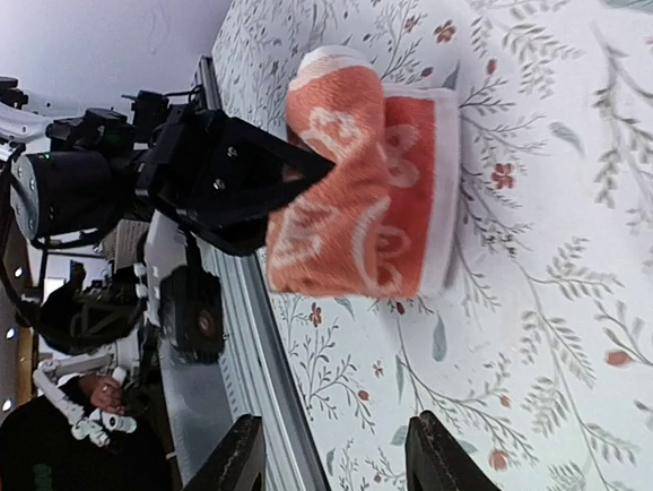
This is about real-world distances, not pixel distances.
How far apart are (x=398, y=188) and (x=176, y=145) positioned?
0.122 metres

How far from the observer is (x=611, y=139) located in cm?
12.8

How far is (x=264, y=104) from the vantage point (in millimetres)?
426

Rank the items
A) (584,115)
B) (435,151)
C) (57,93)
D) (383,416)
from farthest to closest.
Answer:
(57,93)
(383,416)
(435,151)
(584,115)

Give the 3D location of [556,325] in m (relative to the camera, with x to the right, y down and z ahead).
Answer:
(0.101, 0.036, 0.147)

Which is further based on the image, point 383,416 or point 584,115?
point 383,416

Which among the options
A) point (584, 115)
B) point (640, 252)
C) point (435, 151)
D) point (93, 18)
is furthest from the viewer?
point (93, 18)

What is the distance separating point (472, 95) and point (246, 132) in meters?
0.130

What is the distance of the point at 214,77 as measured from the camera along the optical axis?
2.127ft

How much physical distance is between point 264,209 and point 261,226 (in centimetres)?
2.5

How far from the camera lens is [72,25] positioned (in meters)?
0.580

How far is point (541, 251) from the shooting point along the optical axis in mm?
157

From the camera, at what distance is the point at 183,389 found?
657mm

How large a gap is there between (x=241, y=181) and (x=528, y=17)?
18.3 cm

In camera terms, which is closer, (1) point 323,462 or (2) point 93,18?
(1) point 323,462

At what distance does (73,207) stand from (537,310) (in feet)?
0.884

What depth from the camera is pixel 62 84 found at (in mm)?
674

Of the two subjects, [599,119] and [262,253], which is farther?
[262,253]

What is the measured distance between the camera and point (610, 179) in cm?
12.9

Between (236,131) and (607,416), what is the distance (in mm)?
237

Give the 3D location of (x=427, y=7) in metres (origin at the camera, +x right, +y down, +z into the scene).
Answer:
(0.068, -0.160, 0.220)

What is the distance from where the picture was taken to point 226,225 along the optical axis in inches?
8.21

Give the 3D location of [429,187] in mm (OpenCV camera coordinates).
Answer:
(53, -29, 190)
